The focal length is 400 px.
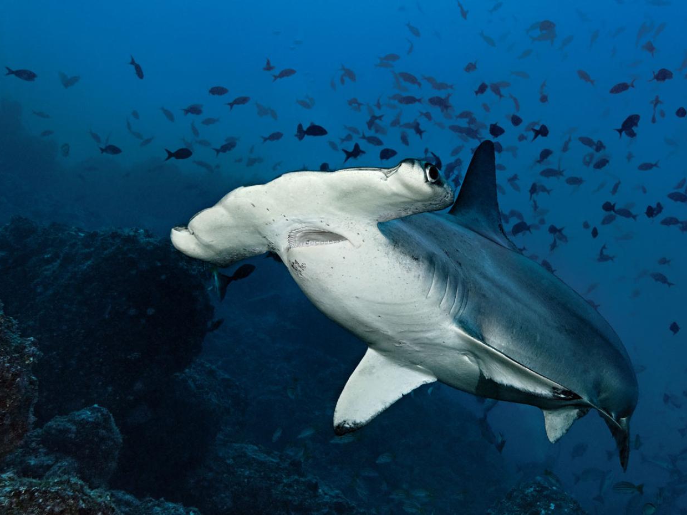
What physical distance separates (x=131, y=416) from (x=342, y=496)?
3.88 meters

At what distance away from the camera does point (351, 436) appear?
8.46 m

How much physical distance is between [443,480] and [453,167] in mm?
11596

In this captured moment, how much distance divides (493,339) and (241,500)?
18.9ft

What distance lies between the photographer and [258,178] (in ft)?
129

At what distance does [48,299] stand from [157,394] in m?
2.44

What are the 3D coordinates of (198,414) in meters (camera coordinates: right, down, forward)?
(-2.55, 2.77, 7.03)

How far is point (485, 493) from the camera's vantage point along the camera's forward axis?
1635cm

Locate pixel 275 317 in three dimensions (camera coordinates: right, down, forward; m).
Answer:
(-3.76, 3.33, 22.07)

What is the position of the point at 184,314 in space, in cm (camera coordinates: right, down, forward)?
(-262, 94, 662)

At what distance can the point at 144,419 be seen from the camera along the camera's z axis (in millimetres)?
6275

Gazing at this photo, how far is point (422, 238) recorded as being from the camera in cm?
238

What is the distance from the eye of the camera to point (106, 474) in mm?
5010

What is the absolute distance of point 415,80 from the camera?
15369 millimetres

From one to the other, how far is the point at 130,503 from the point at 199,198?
34.4m

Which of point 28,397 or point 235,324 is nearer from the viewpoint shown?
point 28,397

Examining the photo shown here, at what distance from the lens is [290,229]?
2.04m

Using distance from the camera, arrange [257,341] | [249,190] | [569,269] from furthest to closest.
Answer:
[569,269] → [257,341] → [249,190]

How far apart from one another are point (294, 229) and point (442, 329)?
120cm

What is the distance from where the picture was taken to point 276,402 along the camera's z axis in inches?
534

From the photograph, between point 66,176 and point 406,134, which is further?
point 66,176

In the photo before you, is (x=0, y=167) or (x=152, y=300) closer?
(x=152, y=300)

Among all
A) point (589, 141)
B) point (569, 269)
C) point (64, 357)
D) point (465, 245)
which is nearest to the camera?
point (465, 245)
